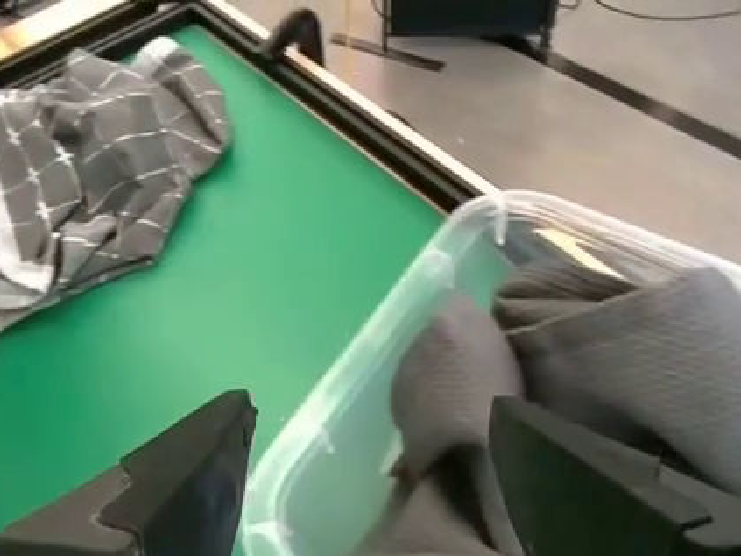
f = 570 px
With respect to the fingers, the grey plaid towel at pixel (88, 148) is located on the left.
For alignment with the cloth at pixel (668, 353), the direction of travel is right.
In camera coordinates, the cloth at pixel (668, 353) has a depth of 183 mm.
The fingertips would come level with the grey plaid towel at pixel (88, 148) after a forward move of 351 mm.
